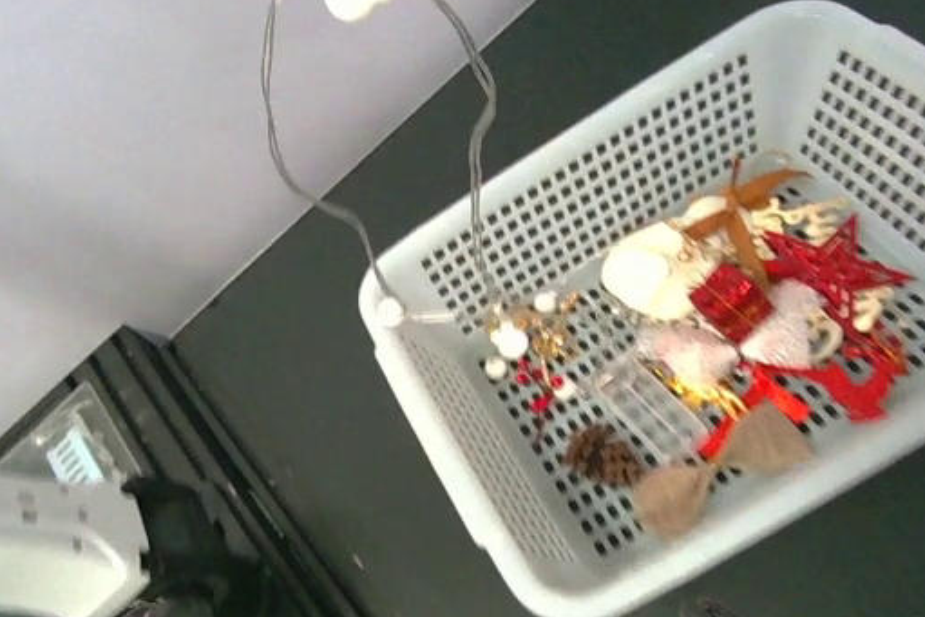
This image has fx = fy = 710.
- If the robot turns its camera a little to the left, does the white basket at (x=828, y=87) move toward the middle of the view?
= no
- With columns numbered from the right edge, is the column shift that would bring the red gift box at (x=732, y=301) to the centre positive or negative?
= positive
